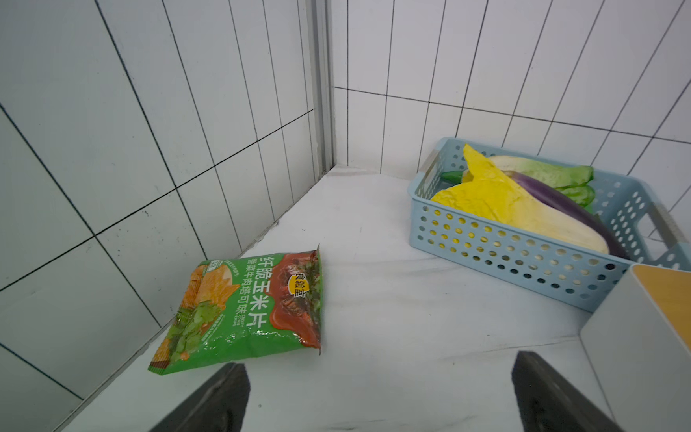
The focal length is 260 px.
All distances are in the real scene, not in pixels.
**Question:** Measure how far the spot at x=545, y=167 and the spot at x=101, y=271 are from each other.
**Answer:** 21.3 in

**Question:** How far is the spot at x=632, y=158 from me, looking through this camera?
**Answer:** 14.2 in

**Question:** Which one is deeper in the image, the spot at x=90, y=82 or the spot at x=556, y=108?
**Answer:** the spot at x=556, y=108

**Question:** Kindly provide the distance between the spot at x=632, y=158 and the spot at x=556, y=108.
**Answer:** 5.2 in

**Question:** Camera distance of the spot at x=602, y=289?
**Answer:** 10.3 in

